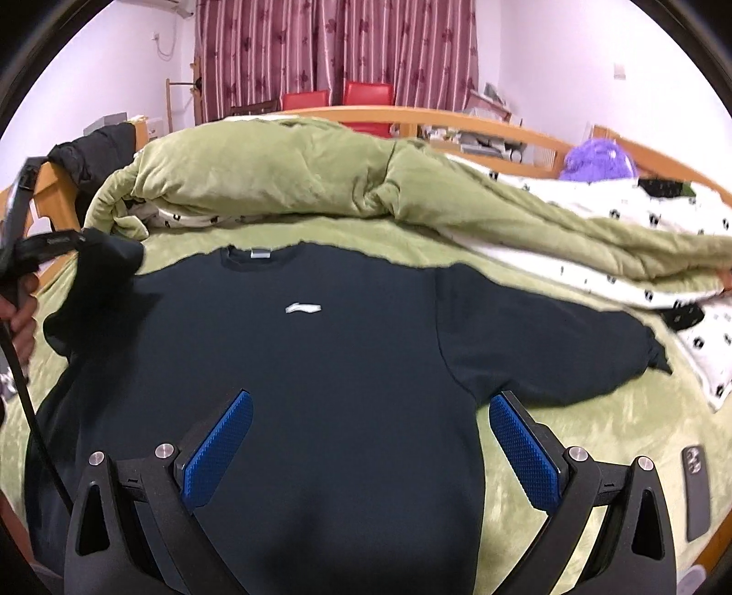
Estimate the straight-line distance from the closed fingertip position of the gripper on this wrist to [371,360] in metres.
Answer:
0.17

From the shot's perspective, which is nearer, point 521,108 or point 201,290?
point 201,290

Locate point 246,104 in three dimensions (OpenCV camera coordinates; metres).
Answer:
(-1.016, -1.685, 1.662)

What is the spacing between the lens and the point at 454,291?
1.211ft

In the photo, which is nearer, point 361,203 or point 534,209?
point 534,209

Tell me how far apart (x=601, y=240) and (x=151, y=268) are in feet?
3.09

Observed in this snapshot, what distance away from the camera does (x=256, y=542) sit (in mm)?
144

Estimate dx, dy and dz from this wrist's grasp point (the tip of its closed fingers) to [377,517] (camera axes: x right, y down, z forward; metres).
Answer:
(0.003, 0.114, 0.039)

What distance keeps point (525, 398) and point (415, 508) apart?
0.16 meters

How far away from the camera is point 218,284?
15.68 inches

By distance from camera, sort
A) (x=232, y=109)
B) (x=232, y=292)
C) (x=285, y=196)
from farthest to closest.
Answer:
(x=232, y=109) > (x=285, y=196) > (x=232, y=292)

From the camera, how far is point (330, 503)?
0.18m

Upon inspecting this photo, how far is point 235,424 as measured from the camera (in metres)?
0.09

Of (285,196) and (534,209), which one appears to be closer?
(534,209)

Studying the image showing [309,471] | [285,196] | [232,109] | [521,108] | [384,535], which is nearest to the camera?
[384,535]

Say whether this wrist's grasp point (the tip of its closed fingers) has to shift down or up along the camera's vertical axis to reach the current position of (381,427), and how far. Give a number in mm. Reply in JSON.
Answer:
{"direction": "down", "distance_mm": 64}

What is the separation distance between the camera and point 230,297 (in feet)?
1.23

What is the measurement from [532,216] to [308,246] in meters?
0.42

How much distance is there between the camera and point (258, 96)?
1635mm

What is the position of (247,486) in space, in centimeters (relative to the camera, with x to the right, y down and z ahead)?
(-10.1, 14.1, 18.1)

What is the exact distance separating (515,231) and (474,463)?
40.7cm

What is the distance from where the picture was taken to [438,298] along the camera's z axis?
36.6 centimetres

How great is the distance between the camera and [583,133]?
34.44 inches

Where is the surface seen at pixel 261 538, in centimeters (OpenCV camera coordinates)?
(-8.3, 16.8, 14.7)

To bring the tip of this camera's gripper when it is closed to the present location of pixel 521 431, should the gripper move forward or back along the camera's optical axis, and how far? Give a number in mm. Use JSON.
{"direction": "back", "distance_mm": 47}

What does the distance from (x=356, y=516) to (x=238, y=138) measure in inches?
28.21

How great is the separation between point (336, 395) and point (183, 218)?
1.997 feet
